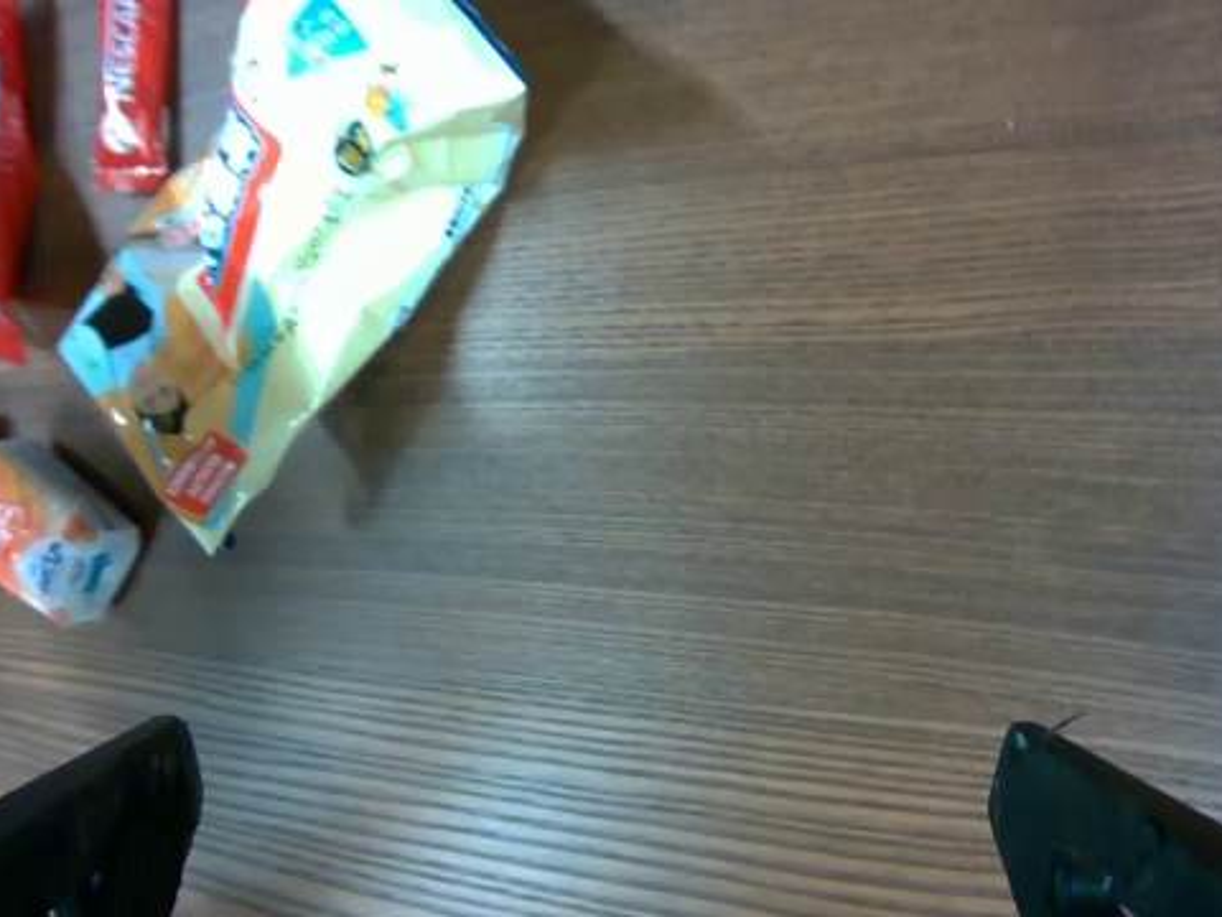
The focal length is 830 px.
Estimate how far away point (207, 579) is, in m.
0.349
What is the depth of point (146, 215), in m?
0.301
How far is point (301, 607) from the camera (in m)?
0.334
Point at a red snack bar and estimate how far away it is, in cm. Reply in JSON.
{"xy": [131, 85], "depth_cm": 31.4}
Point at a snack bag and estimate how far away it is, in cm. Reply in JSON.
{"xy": [294, 238], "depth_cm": 25.1}
